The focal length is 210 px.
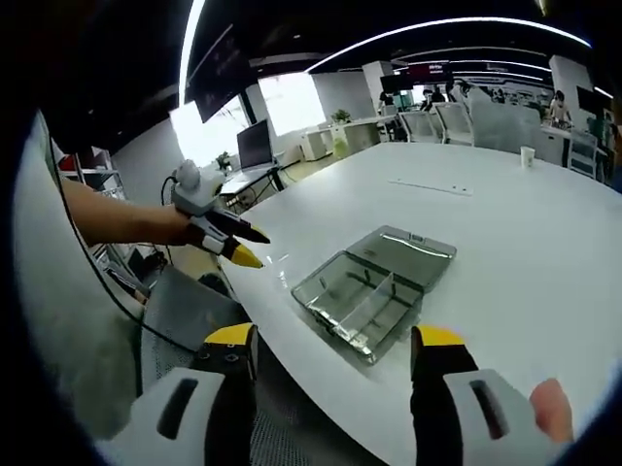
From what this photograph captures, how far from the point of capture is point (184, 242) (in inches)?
10.94

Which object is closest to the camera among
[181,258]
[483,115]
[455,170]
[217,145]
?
[455,170]

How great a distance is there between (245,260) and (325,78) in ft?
20.157

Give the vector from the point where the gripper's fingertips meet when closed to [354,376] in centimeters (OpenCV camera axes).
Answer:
(2.2, 11.9, 8.1)

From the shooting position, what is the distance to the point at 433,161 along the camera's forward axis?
0.733 meters

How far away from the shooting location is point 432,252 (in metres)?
0.320

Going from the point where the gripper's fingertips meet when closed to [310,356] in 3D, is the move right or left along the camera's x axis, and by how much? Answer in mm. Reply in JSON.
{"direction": "left", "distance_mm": 35}

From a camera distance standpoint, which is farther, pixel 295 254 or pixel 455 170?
pixel 455 170

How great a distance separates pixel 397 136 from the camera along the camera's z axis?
3719mm

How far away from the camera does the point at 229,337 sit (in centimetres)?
8.6

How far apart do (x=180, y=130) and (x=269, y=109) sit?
2.182 m

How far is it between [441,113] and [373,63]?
183.36 inches

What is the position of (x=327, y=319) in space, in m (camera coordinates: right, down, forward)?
(-0.001, 0.106, 0.242)

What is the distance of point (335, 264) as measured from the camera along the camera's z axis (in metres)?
0.346

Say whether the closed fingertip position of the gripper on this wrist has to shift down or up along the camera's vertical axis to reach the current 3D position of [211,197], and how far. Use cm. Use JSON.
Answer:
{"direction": "up", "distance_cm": 11.5}

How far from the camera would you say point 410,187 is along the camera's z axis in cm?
58.4

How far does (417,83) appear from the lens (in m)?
2.058

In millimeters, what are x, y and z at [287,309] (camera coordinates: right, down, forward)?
(-70, 128, 335)

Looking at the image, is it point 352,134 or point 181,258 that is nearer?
point 181,258

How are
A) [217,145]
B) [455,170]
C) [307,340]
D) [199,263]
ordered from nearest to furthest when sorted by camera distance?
[307,340] < [455,170] < [199,263] < [217,145]

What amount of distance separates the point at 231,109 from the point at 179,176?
452.2 centimetres

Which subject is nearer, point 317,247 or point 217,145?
point 317,247

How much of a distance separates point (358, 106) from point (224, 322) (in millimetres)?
6547

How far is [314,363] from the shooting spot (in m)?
0.237

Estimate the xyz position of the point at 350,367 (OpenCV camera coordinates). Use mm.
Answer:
(29, 168, 220)

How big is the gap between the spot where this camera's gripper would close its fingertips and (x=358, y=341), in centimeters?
15.3

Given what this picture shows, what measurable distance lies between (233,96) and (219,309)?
874 mm
